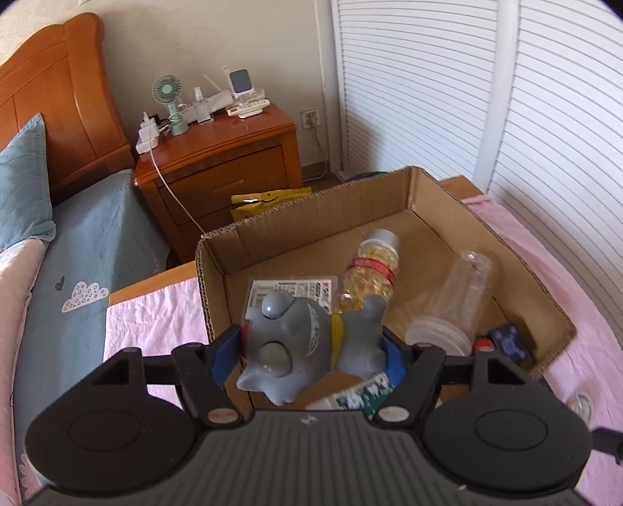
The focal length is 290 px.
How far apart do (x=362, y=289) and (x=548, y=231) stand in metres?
0.484

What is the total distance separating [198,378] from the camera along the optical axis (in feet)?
0.244

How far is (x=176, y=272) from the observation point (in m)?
0.334

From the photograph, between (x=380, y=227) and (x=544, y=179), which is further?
(x=544, y=179)

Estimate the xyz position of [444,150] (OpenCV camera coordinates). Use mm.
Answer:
(371, -304, 686)

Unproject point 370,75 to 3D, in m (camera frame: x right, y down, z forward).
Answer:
(0.215, -0.642, 0.832)

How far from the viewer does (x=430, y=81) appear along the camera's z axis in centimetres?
60.6

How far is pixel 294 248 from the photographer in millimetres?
319

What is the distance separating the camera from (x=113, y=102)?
0.645 meters

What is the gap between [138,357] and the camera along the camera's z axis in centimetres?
8.2

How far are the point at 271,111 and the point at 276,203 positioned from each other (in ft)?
0.986

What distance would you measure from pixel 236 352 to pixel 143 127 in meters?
0.908

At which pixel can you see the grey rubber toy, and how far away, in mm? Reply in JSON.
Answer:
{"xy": [295, 346], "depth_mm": 112}

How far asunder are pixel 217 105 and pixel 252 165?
301 millimetres

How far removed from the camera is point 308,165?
4.342ft

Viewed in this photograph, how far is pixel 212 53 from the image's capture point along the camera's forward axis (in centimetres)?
80.6

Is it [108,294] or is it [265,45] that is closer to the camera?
[108,294]

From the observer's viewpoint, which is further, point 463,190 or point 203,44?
point 203,44
